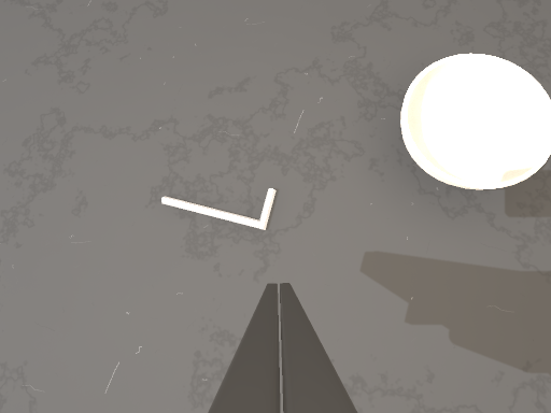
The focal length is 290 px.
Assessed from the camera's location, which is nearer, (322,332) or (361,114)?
(322,332)

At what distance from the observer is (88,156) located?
21.6 centimetres

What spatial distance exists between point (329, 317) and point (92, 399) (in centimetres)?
15.6

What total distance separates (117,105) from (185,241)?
0.391 feet

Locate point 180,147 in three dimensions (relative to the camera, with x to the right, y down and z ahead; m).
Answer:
(-0.069, -0.043, 0.213)

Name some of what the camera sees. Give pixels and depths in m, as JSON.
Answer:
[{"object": "hex key", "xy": [226, 214], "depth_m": 0.196}, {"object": "bowl", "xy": [477, 122], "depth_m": 0.197}]

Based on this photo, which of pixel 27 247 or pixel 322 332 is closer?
pixel 322 332

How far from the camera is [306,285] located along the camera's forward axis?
0.19 metres

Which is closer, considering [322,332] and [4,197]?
[322,332]

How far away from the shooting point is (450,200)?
19.2 cm

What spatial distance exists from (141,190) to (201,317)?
97 millimetres

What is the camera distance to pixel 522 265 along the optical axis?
0.595ft

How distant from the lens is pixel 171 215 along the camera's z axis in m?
0.20

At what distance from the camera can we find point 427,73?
0.18 meters

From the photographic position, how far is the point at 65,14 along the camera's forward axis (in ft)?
0.80

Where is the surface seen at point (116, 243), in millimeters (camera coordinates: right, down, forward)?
(-109, 26, 202)

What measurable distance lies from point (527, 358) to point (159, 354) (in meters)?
0.22

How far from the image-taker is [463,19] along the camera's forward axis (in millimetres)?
218
